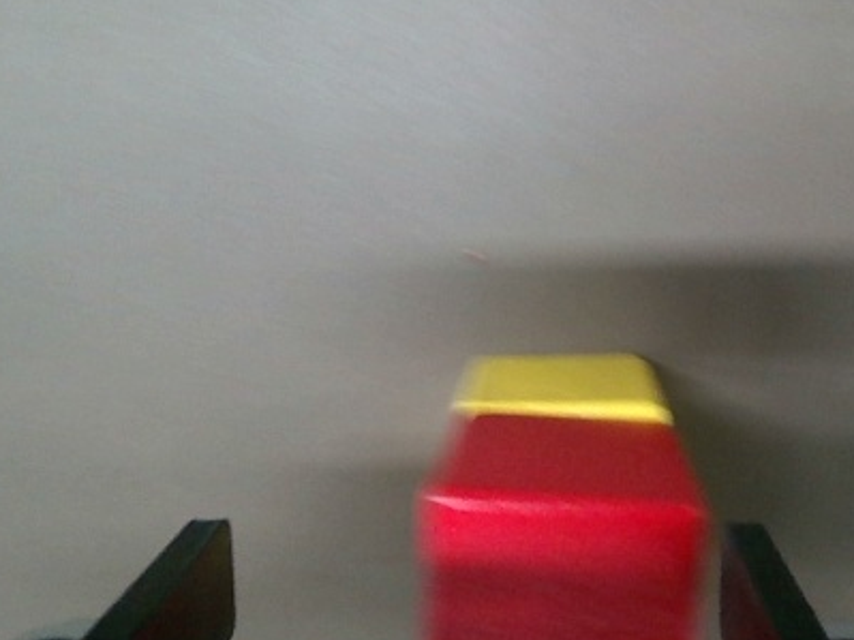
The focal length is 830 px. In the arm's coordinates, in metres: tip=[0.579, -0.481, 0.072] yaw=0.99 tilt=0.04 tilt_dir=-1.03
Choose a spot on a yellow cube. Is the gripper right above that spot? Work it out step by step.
Yellow cube: at (561, 386)
Spot straight below the gripper: (479, 541)
Gap right in the image ≈ 0.018 m
Gap up in the image ≈ 0.014 m
Image right, in the arm's axes = (cos(yaw), sin(yaw)) = (cos(0.99), sin(0.99)) = (0.549, 0.836)
Image up, in the arm's axes = (-sin(yaw), cos(yaw)) = (-0.836, 0.549)
Move = gap right × image right + gap up × image up = 0.018 × (0.549, 0.836) + 0.014 × (-0.836, 0.549) = (-0.002, 0.023) m
New position = tip + move = (0.579, -0.481) + (-0.002, 0.023) = (0.577, -0.458) m
Length of the move = √((-0.002)² + 0.023²) = 0.023 m
Lined up (within 0.02 m)? 0.023 ≥ 0.02, so no
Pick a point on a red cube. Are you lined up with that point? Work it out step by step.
Red cube: at (561, 591)
Spot straight below the gripper: (479, 541)
Gap right in the image ≈ 0.017 m
Gap up in the image ≈ -0.003 m
Image right, in the arm's axes = (cos(yaw), sin(yaw)) = (cos(0.99), sin(0.99)) = (0.549, 0.836)
Image up, in the arm's axes = (-sin(yaw), cos(yaw)) = (-0.836, 0.549)
Move = gap right × image right + gap up × image up = 0.017 × (0.549, 0.836) + (-0.003) × (-0.836, 0.549) = (0.012, 0.013) m
New position = tip + move = (0.579, -0.481) + (0.012, 0.013) = (0.591, -0.468) m
Length of the move = √(0.012² + 0.013²) = 0.018 m
Lined up (within 0.02 m)? 0.018 < 0.02, so yes
